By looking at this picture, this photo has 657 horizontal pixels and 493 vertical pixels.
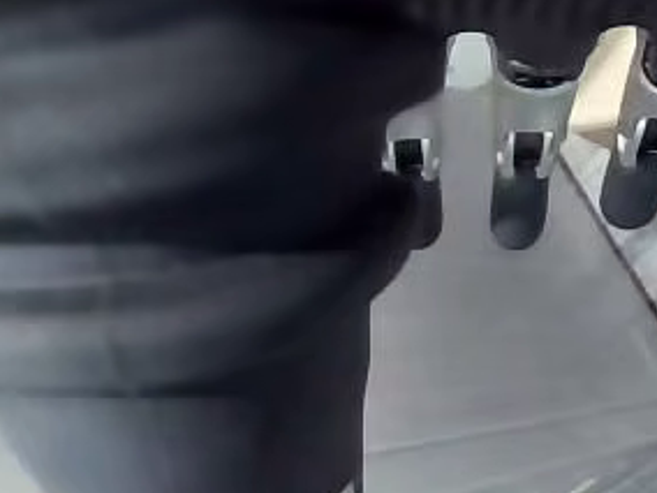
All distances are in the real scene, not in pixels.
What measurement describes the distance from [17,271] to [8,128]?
11 millimetres

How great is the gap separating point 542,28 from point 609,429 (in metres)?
0.474

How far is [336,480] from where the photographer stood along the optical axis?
0.218 ft

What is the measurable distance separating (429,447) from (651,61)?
0.301m

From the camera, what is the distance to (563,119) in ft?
0.496

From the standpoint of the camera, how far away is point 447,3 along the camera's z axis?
0.219 feet

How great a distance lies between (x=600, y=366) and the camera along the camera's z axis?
1.781 ft

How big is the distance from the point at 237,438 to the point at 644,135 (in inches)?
4.99

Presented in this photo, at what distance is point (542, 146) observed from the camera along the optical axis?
161 mm

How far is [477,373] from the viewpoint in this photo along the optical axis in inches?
17.66

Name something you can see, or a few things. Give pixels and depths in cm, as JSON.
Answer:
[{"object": "grey washer", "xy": [507, 362], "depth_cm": 47.8}]

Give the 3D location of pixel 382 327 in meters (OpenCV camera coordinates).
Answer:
(0.034, 0.049, 0.434)

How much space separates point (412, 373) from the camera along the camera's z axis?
1.372 ft

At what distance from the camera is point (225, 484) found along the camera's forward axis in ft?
0.195

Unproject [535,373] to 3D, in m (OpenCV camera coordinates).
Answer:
(0.150, 0.090, 0.485)
